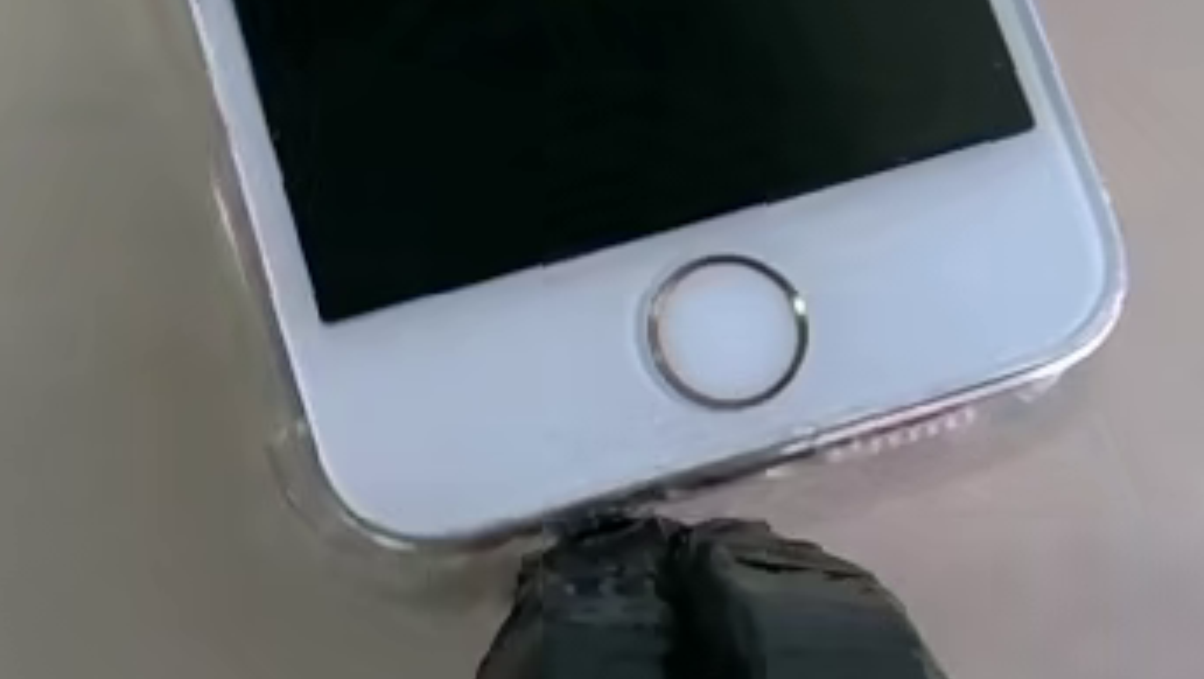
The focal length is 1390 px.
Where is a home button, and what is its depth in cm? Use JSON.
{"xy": [729, 330], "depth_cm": 9.8}
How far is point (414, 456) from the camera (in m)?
0.10
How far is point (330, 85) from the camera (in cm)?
9.7
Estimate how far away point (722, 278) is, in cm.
9.9
